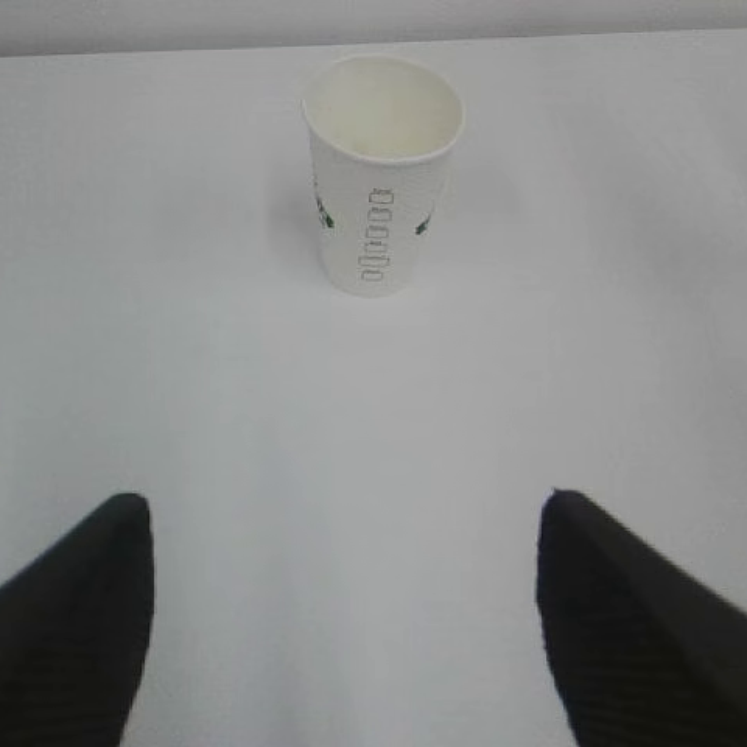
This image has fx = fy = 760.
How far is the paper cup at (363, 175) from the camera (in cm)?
42.9
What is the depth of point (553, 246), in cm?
49.9
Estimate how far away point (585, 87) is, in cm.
60.5
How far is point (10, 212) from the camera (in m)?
0.503
